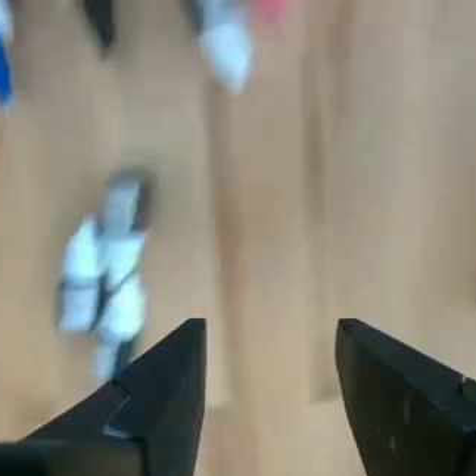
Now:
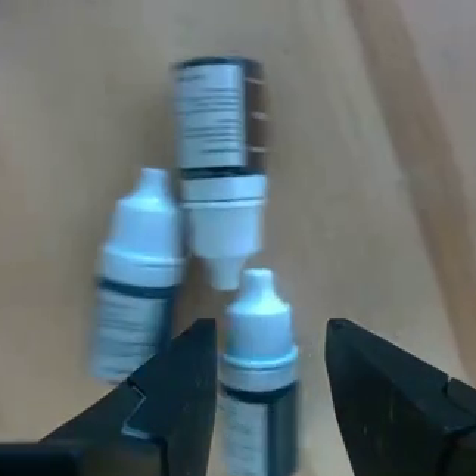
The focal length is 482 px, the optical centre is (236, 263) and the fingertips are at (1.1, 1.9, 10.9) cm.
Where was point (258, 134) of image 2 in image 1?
[143, 217]
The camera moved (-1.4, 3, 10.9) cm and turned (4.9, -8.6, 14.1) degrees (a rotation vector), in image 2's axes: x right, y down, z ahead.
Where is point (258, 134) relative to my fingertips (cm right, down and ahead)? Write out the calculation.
Same point in image 1: (143, 217)
Lens distortion: small
Corrected for the turn = (143, 217) rotated by (-4.9, 8.6, -14.1) degrees = (213, 273)
Disparity in y = 273 - 134 = 139 px
Pixels from centre = 273 - 263 = 10 px
Depth = (focal length * move down - pixels from centre * move ahead) / disparity = (482 * 3 - 10 * 10.9) / 139 = (1446 - 109) / 139 = 1337 / 139 = 9.6 cm
Right of the camera = (x - centre x) * depth / focal length = (258 - 236) * 9.6 / 482 = 0.4 cm
Down from the camera = (y - centre y) * depth / focal length = (134 - 263) * 9.6 / 482 = -2.6 cm
Offset = (right, down, depth) - fingertips = (0.4, -2.6, 9.6) - (1.1, 1.9, 10.9) = (-0.7, -4.5, -1.3) cm
Is that point where the fingertips would close? no
